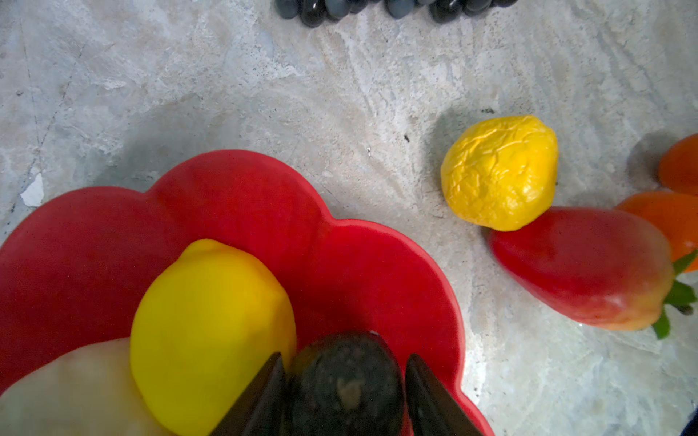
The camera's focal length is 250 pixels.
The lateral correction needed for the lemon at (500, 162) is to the right.
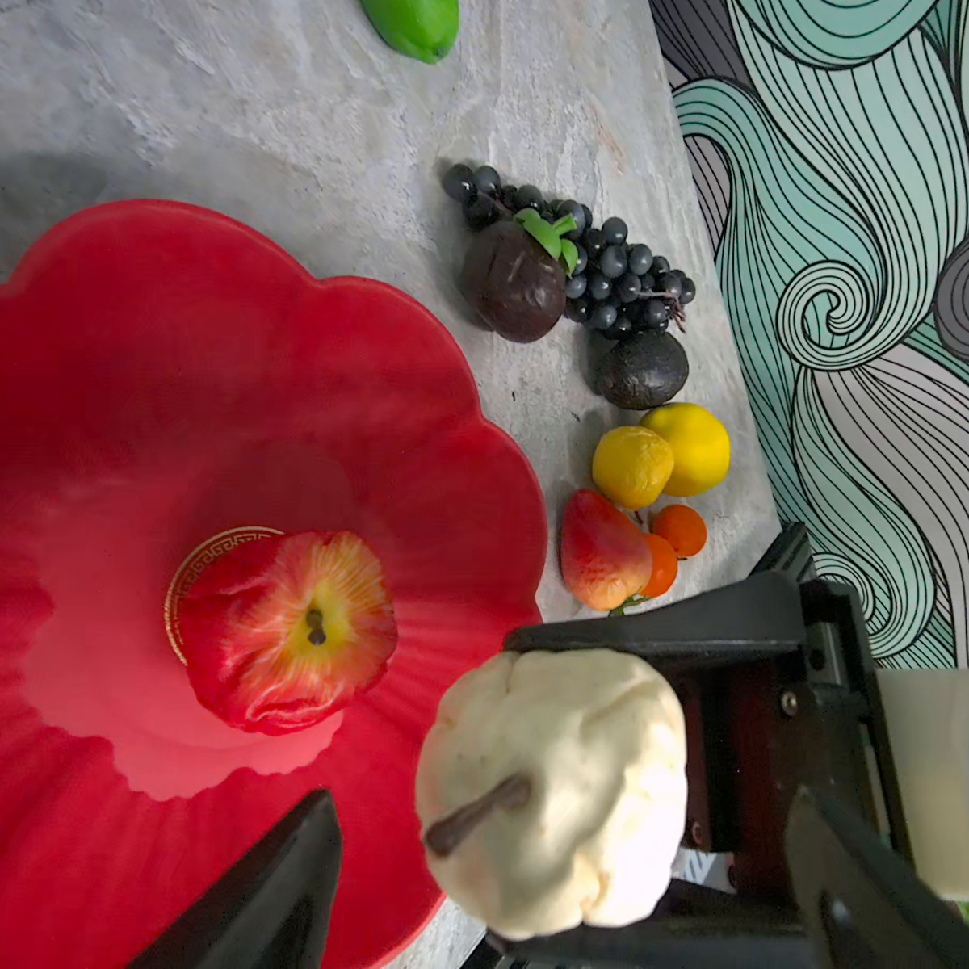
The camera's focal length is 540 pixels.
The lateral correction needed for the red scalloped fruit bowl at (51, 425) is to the left.
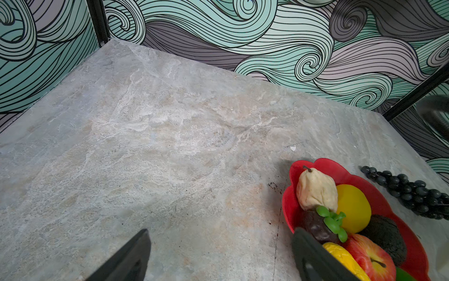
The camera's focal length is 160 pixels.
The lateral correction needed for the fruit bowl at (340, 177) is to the right.
